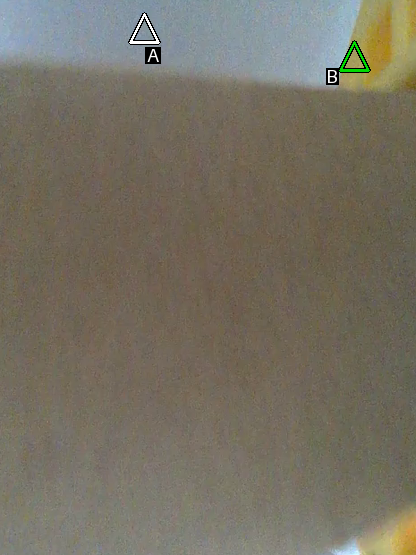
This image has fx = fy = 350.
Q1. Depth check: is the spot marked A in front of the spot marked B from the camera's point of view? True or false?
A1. false

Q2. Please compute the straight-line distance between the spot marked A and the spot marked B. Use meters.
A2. About 0.067 m apart.

